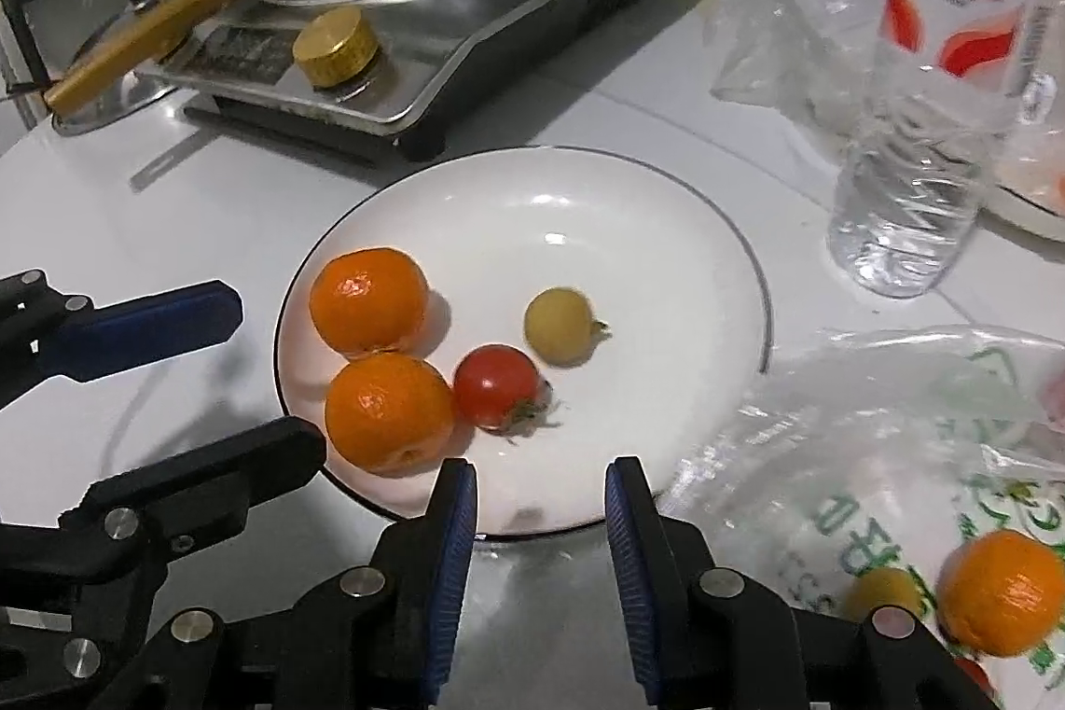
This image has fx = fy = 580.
Keeping the big orange seen at x=389, y=410 where it is, which way must the small yellow fruit seen at x=560, y=325 be moved to reach it, right or left?

left

Quick one: is the white plate seen at x=498, y=228 closer to the lens than the big orange seen at x=389, y=410, or farther?

farther

where is the small yellow fruit seen at x=560, y=325 relative to the cherry tomato seen at x=503, y=392 in camera left/right, up/down, forward/back terms? Give it in centimeters. Roughly is fine.

2 right / 2 up / 2 forward

Is the cherry tomato seen at x=503, y=392 too wide to fit in the gripper, which opens to 1.4 centimeters?

yes

For the cherry tomato seen at x=503, y=392 to reach the white plate seen at x=498, y=228, which vertical direction in the image does it need to move?

up

For reaching the white plate seen at x=498, y=228, does the big orange seen at x=389, y=410 go up or down in the picture?

up

